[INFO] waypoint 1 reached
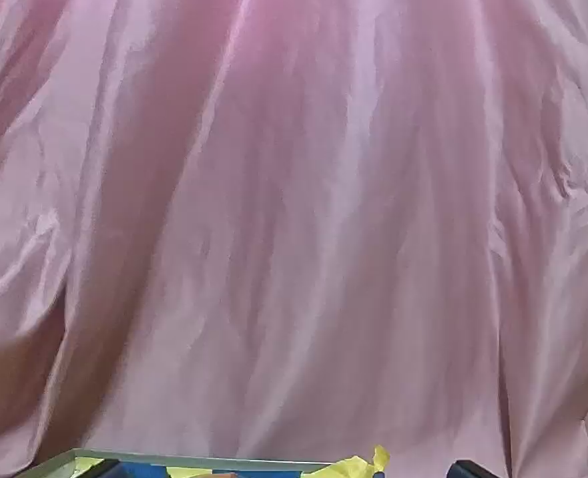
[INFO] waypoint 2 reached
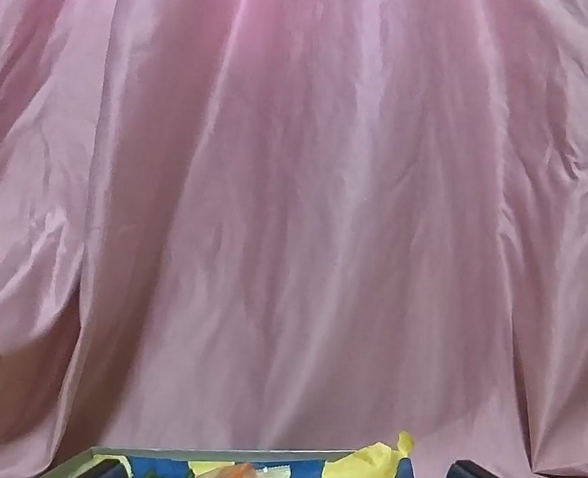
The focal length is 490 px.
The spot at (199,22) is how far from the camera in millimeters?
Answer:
Approximately 605 mm.
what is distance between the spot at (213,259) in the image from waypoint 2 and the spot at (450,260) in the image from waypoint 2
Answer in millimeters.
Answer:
Approximately 292 mm.
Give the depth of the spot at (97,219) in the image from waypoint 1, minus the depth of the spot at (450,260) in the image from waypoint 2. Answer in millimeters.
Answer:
-101 mm.
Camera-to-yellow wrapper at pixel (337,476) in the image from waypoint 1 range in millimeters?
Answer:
Approximately 458 mm.
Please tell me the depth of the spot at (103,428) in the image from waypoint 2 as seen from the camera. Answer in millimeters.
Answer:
Approximately 530 mm.
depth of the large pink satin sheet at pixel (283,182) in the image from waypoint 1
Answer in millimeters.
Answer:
Approximately 582 mm.
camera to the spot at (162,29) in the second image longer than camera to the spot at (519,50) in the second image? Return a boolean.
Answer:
False
